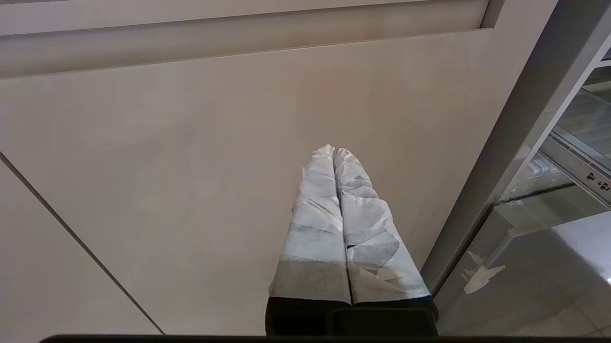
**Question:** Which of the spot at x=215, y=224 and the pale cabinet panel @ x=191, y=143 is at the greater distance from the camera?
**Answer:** spot at x=215, y=224

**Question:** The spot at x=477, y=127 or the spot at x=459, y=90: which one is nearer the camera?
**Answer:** spot at x=459, y=90

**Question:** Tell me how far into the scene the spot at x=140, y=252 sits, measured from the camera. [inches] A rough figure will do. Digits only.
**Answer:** 14

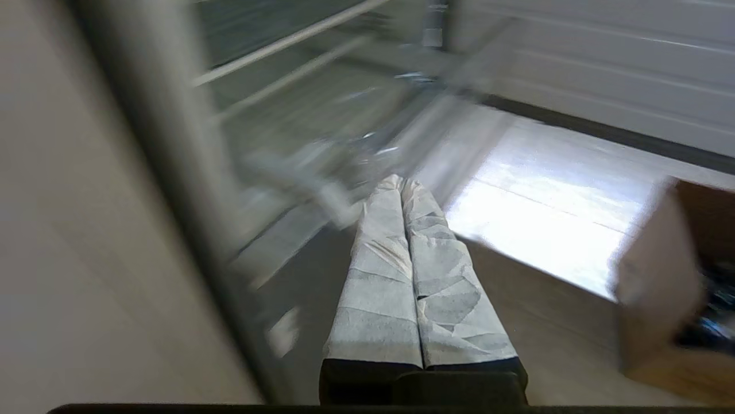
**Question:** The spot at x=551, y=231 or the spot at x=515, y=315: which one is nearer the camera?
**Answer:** spot at x=515, y=315

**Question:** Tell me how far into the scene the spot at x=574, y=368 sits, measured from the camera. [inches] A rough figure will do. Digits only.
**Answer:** 44

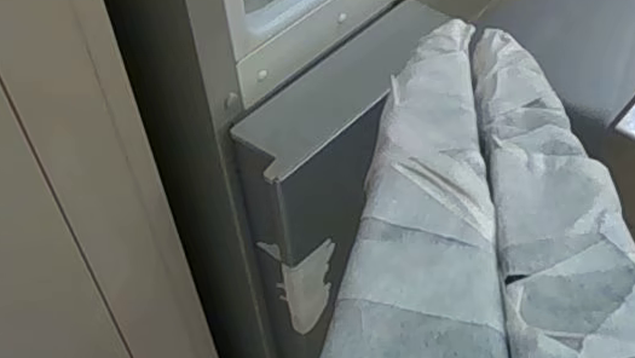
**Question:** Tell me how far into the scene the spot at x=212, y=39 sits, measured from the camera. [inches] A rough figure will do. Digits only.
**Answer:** 20

